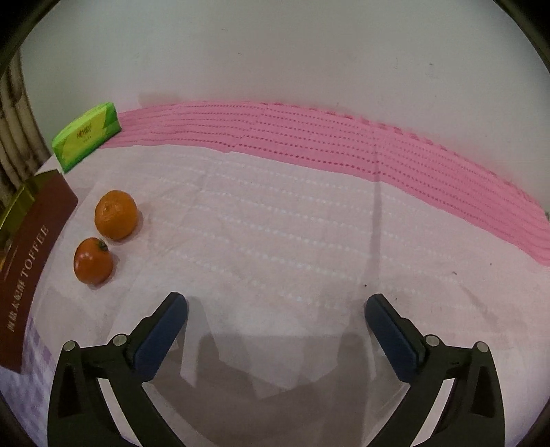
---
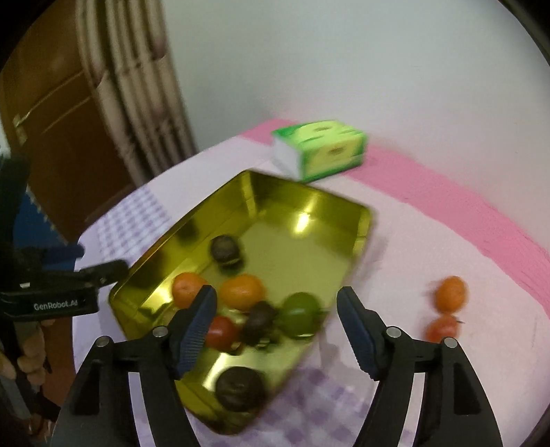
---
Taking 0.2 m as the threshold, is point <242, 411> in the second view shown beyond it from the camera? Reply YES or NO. NO
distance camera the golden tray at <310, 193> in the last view around 0.245 m
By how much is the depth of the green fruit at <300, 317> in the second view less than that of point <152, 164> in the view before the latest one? 0.039 m
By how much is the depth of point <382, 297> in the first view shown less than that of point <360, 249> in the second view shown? 0.075 m
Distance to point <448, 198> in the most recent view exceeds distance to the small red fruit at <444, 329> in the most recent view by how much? around 0.146 m
